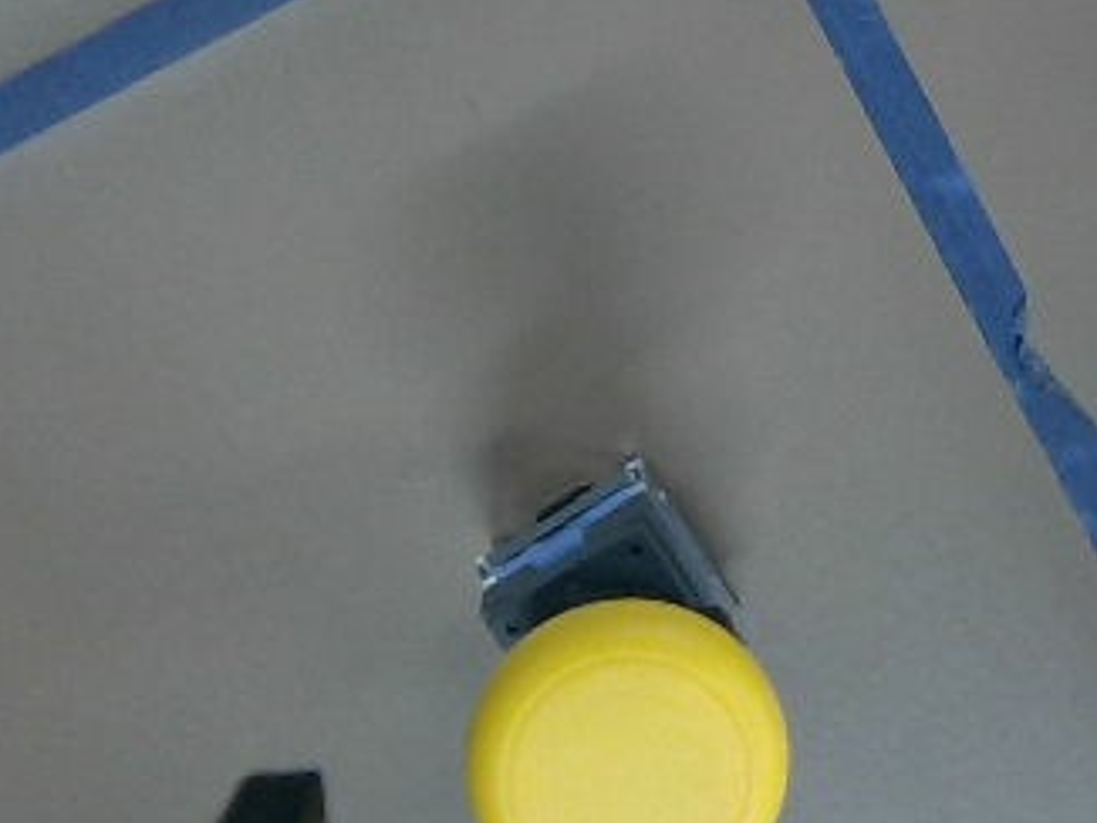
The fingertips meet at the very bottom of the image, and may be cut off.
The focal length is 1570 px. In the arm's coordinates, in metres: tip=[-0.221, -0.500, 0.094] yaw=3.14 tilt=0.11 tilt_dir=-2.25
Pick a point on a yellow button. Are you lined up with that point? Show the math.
Yellow button: at (629, 743)
Spot straight below the gripper: (765, 719)
Error right in the image ≈ -0.016 m
Error up in the image ≈ -0.002 m
Image right, in the arm's axes = (cos(yaw), sin(yaw)) = (cos(3.14), sin(3.14)) = (-1.000, 0.002)
Image up, in the arm's axes = (-sin(yaw), cos(yaw)) = (-0.002, -1.000)
Move = error right × image right + error up × image up = -0.016 × (-1.000, 0.002) + (-0.002) × (-0.002, -1.000) = (0.016, 0.002) m
New position = tip + move = (-0.221, -0.500) + (0.016, 0.002) = (-0.205, -0.498) m
Length of the move = √(0.016² + 0.002²) = 0.016 m
Lined up (within 0.02 m)? 0.016 < 0.02, so yes
